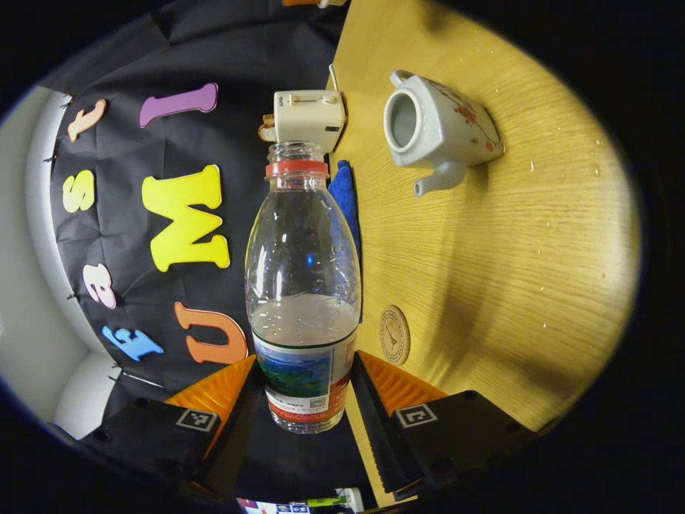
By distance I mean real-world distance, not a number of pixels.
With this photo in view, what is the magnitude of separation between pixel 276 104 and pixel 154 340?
0.973m

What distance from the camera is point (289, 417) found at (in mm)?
103

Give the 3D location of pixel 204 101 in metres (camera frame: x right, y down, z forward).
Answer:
(-0.417, -0.589, 0.470)

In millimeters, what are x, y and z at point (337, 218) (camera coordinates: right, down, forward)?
(-2, -20, 104)

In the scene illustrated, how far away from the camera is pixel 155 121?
0.447m

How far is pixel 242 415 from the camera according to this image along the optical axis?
6.9 centimetres

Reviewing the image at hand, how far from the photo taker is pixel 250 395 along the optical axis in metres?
0.088

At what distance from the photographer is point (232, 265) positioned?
598mm

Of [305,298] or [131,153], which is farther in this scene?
[131,153]

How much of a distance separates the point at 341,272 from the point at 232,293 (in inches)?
24.27

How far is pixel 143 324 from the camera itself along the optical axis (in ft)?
1.926

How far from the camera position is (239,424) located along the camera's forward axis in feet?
0.203

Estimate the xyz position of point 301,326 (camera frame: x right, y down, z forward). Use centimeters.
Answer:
(-1.7, 3.4, 9.2)

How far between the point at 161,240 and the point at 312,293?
708mm

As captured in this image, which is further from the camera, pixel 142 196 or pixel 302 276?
pixel 142 196

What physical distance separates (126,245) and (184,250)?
0.900ft

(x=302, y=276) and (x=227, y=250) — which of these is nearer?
(x=302, y=276)

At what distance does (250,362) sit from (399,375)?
3.38 inches

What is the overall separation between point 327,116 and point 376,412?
48.2 cm

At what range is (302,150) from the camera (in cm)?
9.5

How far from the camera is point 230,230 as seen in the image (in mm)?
581
